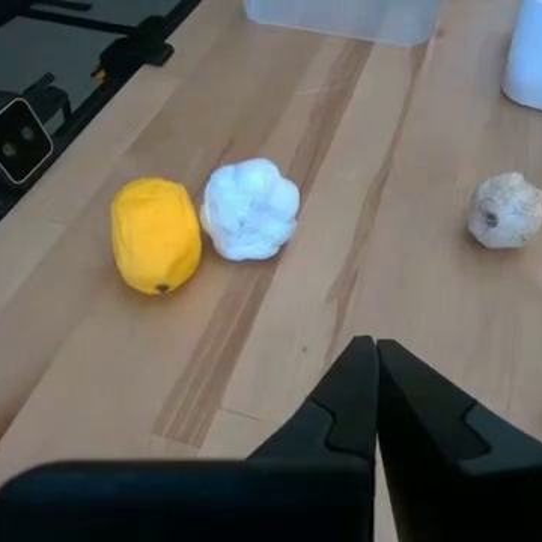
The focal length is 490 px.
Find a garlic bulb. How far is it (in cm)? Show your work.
Position in the image: (506, 211)
Edge pixels: (508, 173), (508, 247)
Size in the image = 247 - 173 = 74 px
True size ≈ 4.3 cm
Distance from the camera = focal length * true size / size in the image = 490 * 4.3 / 74 = 28.5 cm
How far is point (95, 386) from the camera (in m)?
0.25
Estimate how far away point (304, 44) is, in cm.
44.3
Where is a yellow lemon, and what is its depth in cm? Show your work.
Position in the image: (155, 231)
Edge pixels: (156, 178), (156, 294)
Size in the image = 294 - 178 = 116 px
True size ≈ 6.4 cm
Distance from the camera = focal length * true size / size in the image = 490 * 6.4 / 116 = 27.0 cm
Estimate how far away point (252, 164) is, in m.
0.27
